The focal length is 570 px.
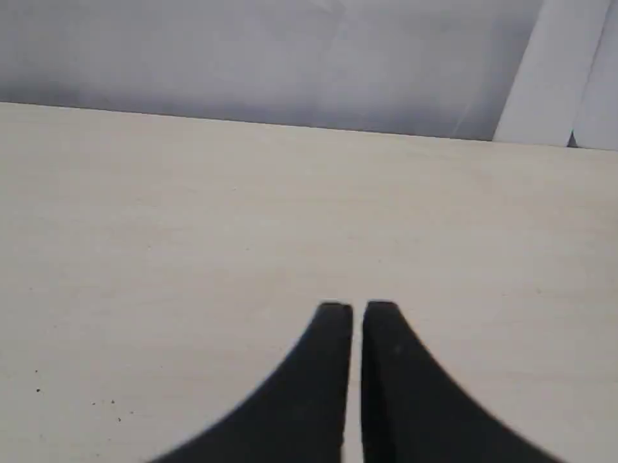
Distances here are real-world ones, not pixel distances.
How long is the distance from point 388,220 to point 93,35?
373mm

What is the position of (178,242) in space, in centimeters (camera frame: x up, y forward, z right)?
(-0.8, 45.4, -10.0)

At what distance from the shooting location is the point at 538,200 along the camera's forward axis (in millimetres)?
566

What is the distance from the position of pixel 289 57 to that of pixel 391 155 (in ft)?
0.509

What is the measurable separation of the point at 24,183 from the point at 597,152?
2.044 feet

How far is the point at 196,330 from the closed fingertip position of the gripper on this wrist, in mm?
269

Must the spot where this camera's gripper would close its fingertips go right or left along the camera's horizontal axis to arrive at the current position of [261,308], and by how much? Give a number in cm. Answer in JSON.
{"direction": "left", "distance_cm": 4.3}

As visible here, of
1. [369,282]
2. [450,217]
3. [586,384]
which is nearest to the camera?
[586,384]

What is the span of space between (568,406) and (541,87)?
410mm

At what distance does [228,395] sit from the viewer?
0.332 m

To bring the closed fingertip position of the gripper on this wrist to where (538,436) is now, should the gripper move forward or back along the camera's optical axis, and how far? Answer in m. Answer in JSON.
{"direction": "forward", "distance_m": 0.202}

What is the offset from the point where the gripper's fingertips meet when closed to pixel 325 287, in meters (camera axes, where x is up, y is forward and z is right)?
(-0.018, 0.299, 0.002)

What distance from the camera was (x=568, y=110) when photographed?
2.129 ft

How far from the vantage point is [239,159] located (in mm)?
586

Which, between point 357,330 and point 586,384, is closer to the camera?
point 357,330

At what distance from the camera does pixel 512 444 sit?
66 mm

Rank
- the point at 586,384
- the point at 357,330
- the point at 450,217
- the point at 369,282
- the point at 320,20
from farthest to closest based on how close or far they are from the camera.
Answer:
the point at 320,20, the point at 450,217, the point at 369,282, the point at 586,384, the point at 357,330

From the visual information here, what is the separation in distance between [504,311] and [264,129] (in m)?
0.355

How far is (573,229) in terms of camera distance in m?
0.522

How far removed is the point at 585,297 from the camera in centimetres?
43.6

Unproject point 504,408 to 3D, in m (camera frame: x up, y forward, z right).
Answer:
(-0.105, 0.338, 0.116)

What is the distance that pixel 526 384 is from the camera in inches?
14.00

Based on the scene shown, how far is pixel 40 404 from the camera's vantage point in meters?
0.318

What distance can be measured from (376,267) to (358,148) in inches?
8.74

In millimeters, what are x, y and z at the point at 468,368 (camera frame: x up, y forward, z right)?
(-87, 363, 101)

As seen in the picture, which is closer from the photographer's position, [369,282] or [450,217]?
[369,282]

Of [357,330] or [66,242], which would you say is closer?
[357,330]
